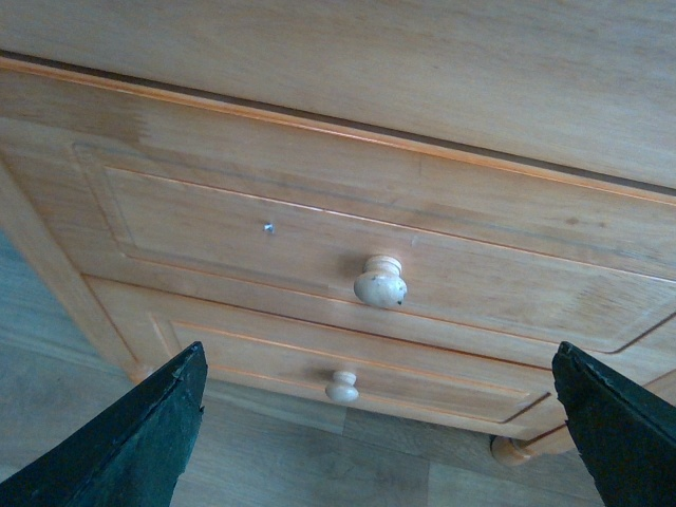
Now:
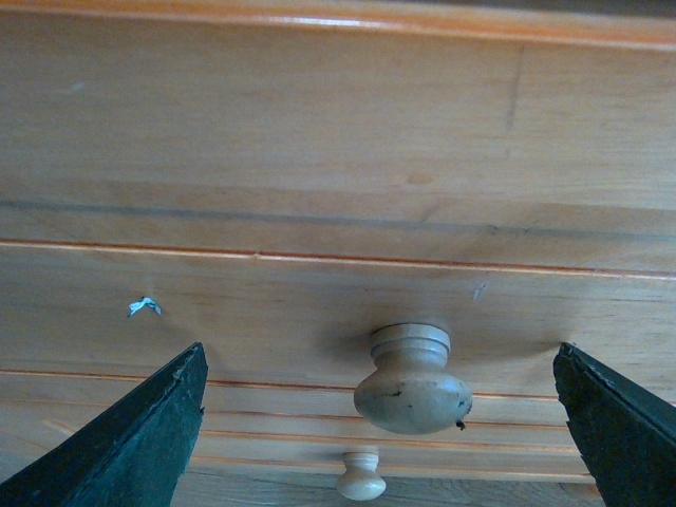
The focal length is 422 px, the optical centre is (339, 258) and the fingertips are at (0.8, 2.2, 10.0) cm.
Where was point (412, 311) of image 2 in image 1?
[385, 248]
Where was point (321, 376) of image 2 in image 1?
[336, 288]
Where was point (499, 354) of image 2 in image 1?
[425, 282]
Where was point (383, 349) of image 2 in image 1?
[370, 264]
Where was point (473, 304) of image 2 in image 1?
[412, 248]
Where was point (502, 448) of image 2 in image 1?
[435, 375]
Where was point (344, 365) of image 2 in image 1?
[349, 280]
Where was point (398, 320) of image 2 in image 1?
[379, 252]
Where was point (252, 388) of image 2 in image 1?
[295, 294]
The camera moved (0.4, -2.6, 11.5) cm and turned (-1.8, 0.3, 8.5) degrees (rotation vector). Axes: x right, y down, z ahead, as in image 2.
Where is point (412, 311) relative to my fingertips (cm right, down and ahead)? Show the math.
Match in image 1: (385, 248)
Lens distortion: small
With the camera's turn undone = (385, 248) rotated by (1.8, -0.3, -8.5) degrees = (380, 228)
Shift in y = 228 - 311 = -83 px
Pixels from centre = 228 - 258 = -30 px
Depth = (focal length * move down - pixels from centre * move ahead) / shift = (422 * (-2.6) - (-30) * 11.5) / (-83) = (-1097.2 - (-345)) / (-83) = -752.2 / (-83) = 9.1 cm
Right of the camera = (x - centre x) * depth / focal length = (412 - 339) * 9.1 / 422 = 1.6 cm
Down from the camera = (y - centre y) * depth / focal length = (311 - 258) * 9.1 / 422 = 1.1 cm
From the fingertips = (right, down, depth) - fingertips = (1.6, 1.1, 9.1) - (0.8, 2.2, 10.0) = (0.8, -1.1, -0.9) cm
Between the fingers? maybe
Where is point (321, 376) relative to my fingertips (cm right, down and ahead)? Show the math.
Match in image 1: (336, 288)
Lens distortion: small
With the camera's turn undone = (336, 288) rotated by (1.8, -0.3, -8.5) degrees = (337, 275)
Shift in y = 275 - 376 = -101 px
Pixels from centre = 275 - 258 = 17 px
Depth = (focal length * move down - pixels from centre * move ahead) / shift = (422 * (-2.6) - 17 * 11.5) / (-101) = (-1097.2 - 195.5) / (-101) = -1292.7 / (-101) = 12.8 cm
Right of the camera = (x - centre x) * depth / focal length = (321 - 339) * 12.8 / 422 = -0.5 cm
Down from the camera = (y - centre y) * depth / focal length = (376 - 258) * 12.8 / 422 = 3.6 cm
From the fingertips = (right, down, depth) - fingertips = (-0.5, 3.6, 12.8) - (0.8, 2.2, 10.0) = (-1.3, 1.4, 2.8) cm
Between the fingers? no
